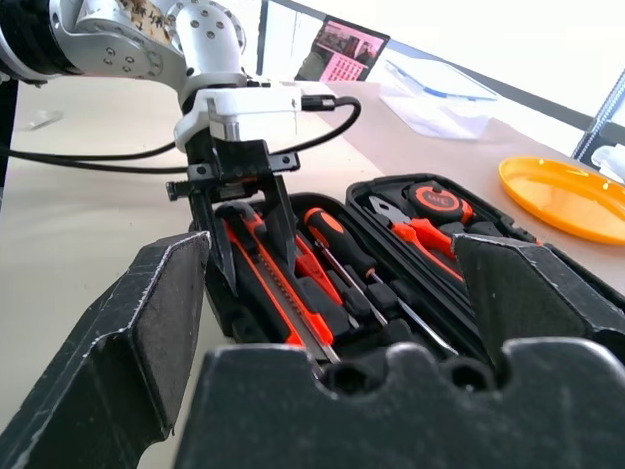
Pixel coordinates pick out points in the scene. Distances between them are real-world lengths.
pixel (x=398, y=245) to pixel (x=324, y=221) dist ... 0.06 m
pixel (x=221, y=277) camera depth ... 0.26 m
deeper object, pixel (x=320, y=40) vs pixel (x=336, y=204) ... pixel (x=320, y=40)
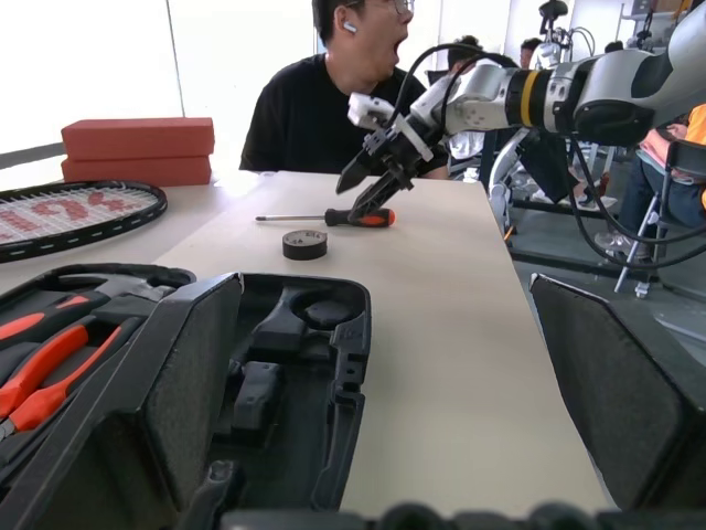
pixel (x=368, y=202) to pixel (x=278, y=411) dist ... 0.35 m
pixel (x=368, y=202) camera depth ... 0.55 m
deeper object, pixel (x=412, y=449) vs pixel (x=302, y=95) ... pixel (x=302, y=95)
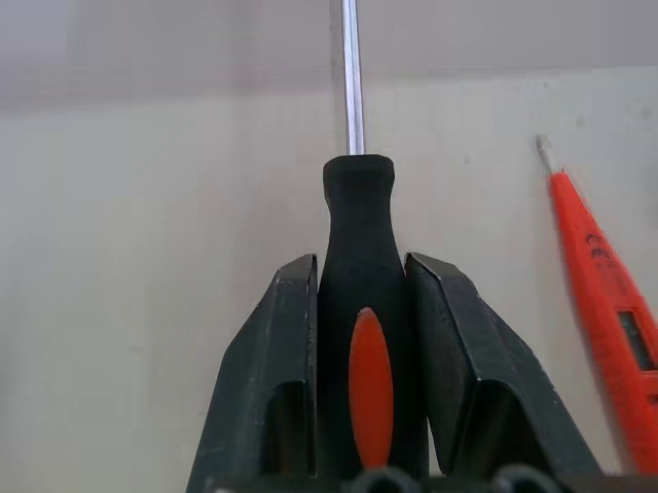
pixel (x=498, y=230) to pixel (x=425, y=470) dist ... 0.08 m
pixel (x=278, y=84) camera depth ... 0.15 m
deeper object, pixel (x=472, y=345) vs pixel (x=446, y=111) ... pixel (x=446, y=111)
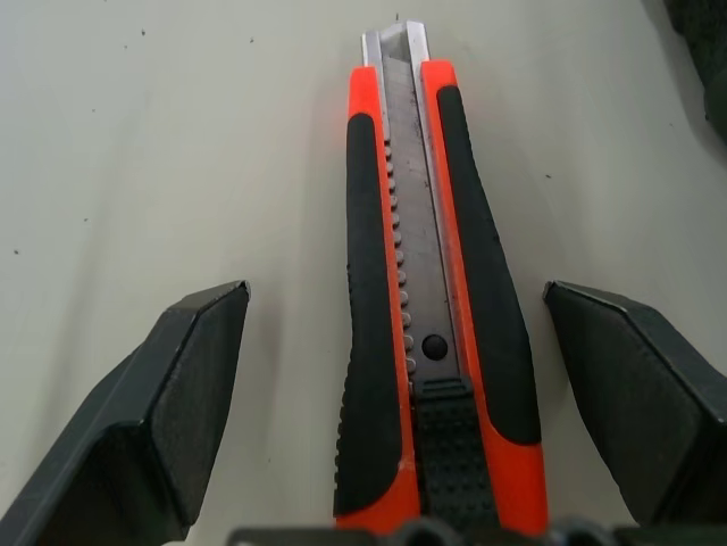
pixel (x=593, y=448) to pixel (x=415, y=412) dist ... 0.04 m
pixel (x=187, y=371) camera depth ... 0.07 m
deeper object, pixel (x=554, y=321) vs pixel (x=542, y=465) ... pixel (x=554, y=321)
